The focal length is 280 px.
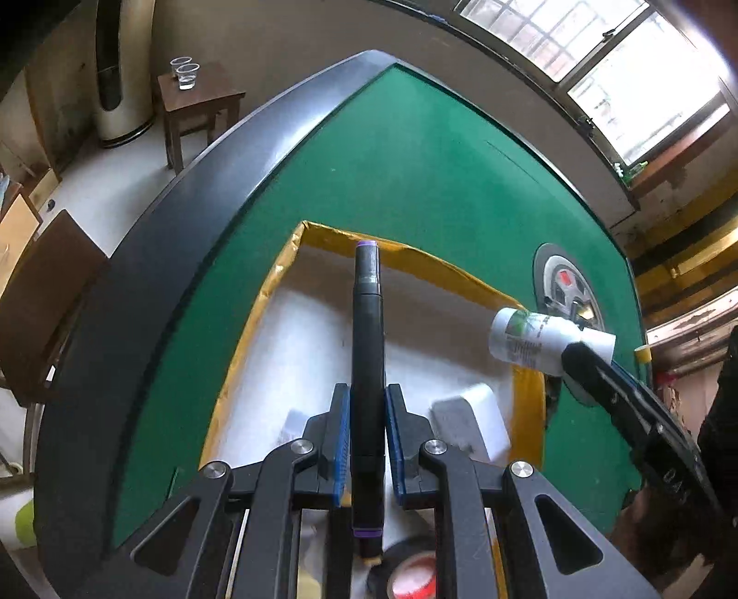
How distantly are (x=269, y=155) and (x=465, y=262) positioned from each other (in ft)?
0.634

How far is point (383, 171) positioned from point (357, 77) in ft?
0.733

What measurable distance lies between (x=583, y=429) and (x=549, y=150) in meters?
1.237

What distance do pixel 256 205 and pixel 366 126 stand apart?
0.173 m

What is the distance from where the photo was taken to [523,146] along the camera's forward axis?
0.451 metres

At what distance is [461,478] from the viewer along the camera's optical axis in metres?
0.063

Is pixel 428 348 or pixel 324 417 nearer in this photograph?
pixel 324 417

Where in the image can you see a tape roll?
(411, 576)

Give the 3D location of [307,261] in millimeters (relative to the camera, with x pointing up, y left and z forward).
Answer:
(35, 35, 169)

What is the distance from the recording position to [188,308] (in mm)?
142

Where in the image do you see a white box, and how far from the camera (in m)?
(295, 350), 0.155 m

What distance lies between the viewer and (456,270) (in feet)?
0.560

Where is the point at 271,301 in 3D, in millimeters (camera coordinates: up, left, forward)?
(9, 54, 158)

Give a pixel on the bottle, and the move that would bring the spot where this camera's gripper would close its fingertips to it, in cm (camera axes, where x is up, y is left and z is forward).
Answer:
(531,339), offset (2.3, -9.0, 0.3)

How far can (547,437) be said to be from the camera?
21.3 centimetres

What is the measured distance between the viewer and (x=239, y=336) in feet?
0.488

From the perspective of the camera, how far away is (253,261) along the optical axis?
167 mm

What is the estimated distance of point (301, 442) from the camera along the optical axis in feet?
0.260

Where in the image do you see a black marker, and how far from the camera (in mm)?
[368,332], 124 mm

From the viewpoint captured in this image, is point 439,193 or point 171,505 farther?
point 439,193

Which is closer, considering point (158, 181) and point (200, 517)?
point (200, 517)
